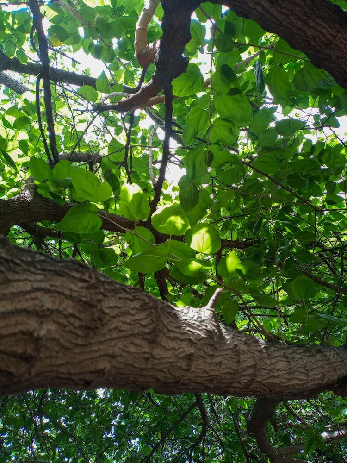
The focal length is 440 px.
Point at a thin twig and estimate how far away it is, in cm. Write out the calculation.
Location: (165, 147)
Edge pixels: (149, 218), (171, 85)
Span in pixels = sqrt((171 - 149)**2 + (218 - 85)**2) = 135 px
Physical span ~ 35.1 cm
Distance = focal length * physical span / span in pixels = 440 * 35.1 / 135 = 114.4 cm
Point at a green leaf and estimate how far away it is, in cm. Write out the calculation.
Location: (81, 219)
Edge pixels: (56, 225), (98, 215)
Span in pixels = sqrt((98 - 56)**2 + (225 - 215)**2) = 43 px
Physical span ~ 8.7 cm
Distance = focal length * physical span / span in pixels = 440 * 8.7 / 43 = 89.0 cm
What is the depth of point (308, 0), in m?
0.900
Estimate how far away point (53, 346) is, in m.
0.592
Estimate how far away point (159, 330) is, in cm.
70.1
